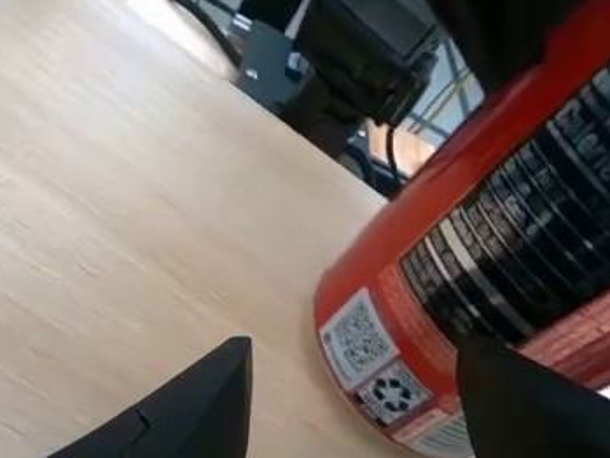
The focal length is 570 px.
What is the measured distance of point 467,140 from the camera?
0.421ft

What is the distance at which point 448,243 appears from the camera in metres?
0.126

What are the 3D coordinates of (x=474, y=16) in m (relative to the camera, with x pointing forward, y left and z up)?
(0.143, -0.042, 0.053)

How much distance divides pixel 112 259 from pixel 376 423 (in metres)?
0.079

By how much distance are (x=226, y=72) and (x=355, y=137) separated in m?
0.133

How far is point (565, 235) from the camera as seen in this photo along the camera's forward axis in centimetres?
10.8

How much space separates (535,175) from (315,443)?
8.0cm

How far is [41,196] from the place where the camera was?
0.464ft

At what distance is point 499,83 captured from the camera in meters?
0.145

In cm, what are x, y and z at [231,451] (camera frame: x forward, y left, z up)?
(8.5, 1.1, -3.4)

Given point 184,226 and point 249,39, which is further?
point 249,39

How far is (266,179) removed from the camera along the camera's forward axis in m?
0.193

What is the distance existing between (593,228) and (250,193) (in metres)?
0.107

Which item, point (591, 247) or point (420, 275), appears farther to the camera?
point (420, 275)

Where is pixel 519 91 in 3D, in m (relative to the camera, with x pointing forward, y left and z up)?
(0.120, -0.045, 0.029)

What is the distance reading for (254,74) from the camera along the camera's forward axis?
0.473 m

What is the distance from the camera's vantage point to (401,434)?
0.472 ft

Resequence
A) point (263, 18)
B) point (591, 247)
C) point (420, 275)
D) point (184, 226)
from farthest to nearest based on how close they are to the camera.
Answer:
1. point (263, 18)
2. point (184, 226)
3. point (420, 275)
4. point (591, 247)

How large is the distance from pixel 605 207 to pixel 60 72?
6.05 inches

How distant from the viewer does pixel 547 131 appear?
4.35 inches

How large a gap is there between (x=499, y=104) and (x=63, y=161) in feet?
0.364

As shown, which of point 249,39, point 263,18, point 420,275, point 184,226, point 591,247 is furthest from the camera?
point 263,18

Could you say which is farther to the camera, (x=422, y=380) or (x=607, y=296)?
(x=422, y=380)
